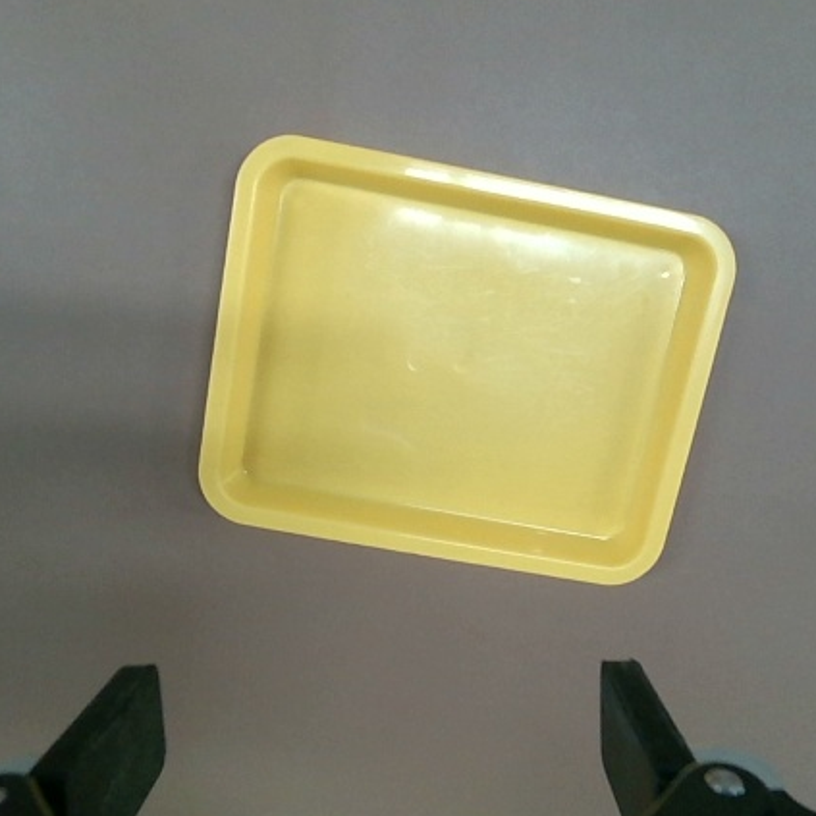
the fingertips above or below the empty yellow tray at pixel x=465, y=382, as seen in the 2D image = below
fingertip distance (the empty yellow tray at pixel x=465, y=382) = 38.3cm
